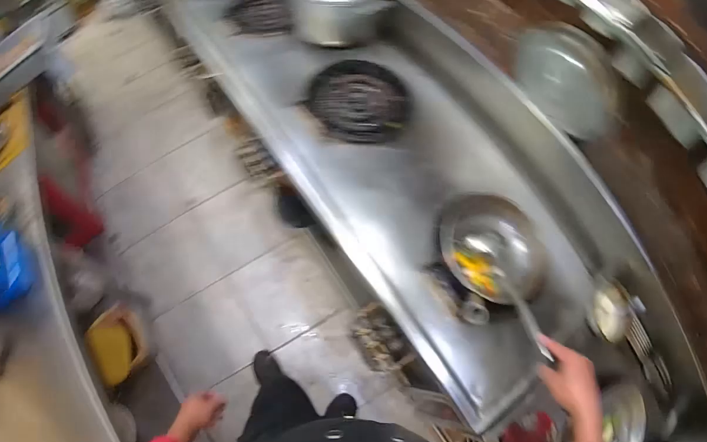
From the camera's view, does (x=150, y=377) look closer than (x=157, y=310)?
Yes

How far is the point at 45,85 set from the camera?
47.24 inches

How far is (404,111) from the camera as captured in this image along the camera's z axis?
3.616 ft

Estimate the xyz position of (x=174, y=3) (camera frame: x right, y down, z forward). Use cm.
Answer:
(-77.8, -101.4, 128.3)

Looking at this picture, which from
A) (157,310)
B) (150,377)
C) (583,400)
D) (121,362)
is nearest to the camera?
(583,400)

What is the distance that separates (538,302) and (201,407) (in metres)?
0.827

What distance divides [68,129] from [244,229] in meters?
1.097

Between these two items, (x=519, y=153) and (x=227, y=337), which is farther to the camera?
(x=227, y=337)

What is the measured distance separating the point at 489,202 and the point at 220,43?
1.048 m

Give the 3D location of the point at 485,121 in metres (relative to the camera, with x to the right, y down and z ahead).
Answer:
(0.427, -0.324, 1.089)

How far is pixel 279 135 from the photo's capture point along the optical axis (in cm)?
96.5

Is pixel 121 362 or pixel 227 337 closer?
pixel 121 362

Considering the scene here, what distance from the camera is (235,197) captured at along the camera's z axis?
1.820m

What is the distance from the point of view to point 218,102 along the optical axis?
4.605ft

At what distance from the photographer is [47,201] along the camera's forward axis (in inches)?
43.32

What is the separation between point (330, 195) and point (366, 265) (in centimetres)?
21.6

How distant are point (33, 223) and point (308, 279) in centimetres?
117.0

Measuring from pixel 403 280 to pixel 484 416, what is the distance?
1.260ft

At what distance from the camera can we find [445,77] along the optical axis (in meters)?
1.104

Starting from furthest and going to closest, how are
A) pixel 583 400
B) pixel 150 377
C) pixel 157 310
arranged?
pixel 157 310 > pixel 150 377 > pixel 583 400

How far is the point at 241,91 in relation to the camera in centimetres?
103.9

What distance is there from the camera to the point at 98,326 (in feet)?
3.321

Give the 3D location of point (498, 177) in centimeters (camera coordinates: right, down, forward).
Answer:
(47.7, -14.8, 112.7)
